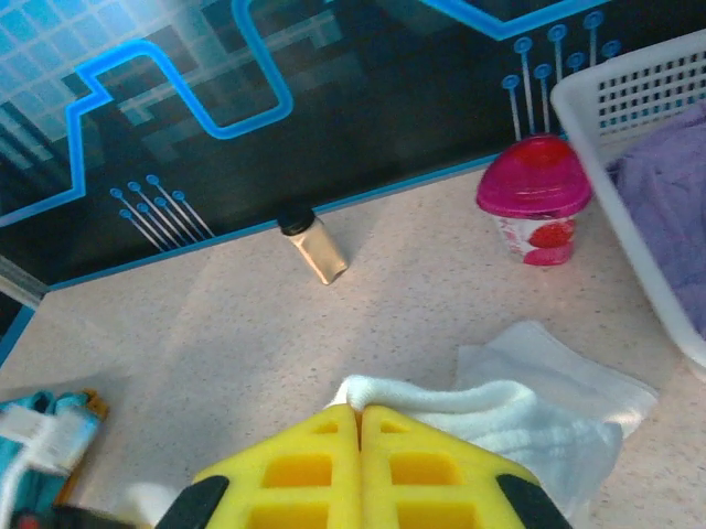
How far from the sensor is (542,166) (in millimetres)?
386

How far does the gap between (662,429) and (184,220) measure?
2.214 feet

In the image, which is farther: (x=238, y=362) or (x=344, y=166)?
(x=344, y=166)

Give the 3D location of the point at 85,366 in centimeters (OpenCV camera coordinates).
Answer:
(-39.9, 14.5, 63.4)

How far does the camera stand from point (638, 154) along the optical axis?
44.3 cm

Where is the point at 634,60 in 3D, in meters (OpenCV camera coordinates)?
(0.281, -0.210, 0.429)

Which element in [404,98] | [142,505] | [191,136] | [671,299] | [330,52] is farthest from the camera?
[191,136]

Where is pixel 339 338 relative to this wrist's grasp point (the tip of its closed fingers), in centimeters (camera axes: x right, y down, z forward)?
(-1.9, 4.4, 39.6)

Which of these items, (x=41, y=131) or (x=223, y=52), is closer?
(x=223, y=52)

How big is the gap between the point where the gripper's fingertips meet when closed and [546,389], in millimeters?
320

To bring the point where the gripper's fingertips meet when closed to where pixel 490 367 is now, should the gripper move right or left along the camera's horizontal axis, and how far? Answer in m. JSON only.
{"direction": "right", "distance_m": 0.124}

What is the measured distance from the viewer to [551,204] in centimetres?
36.2

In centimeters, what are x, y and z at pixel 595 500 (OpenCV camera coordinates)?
(17.4, 16.8, 30.9)

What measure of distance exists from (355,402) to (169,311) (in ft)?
2.013

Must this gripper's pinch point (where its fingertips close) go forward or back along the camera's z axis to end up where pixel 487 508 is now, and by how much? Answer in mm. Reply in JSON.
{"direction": "back", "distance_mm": 38}

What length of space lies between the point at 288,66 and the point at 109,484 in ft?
1.729

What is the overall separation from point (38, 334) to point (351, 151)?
24.76 inches

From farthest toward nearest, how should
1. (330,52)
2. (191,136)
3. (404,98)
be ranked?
(191,136) > (404,98) > (330,52)

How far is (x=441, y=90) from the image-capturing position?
1.746 feet

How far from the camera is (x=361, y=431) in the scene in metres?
0.079

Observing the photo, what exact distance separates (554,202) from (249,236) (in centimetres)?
45.8

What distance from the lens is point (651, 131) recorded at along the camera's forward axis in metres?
0.457

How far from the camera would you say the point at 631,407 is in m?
0.333

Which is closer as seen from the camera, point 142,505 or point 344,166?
point 142,505

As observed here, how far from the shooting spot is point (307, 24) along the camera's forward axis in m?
0.479

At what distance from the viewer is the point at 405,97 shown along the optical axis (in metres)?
0.540

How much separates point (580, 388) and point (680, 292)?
0.367ft
